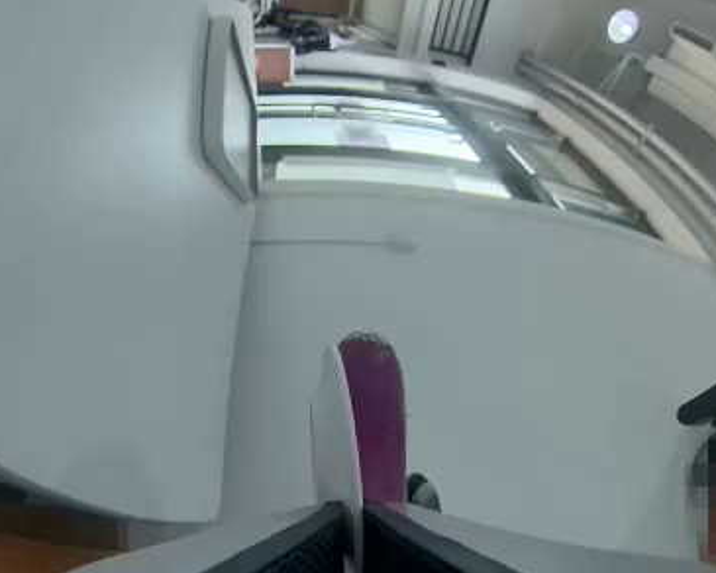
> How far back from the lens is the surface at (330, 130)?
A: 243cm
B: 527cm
A
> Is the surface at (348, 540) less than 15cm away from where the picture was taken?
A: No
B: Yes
B
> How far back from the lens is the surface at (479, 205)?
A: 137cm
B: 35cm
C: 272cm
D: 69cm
A
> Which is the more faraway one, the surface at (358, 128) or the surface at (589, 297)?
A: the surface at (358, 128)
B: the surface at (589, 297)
A
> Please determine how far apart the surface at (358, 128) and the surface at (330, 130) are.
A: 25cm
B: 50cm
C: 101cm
A
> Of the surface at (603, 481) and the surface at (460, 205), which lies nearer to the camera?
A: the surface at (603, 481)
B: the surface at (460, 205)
A
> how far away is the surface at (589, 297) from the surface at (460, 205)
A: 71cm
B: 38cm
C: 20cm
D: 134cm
A
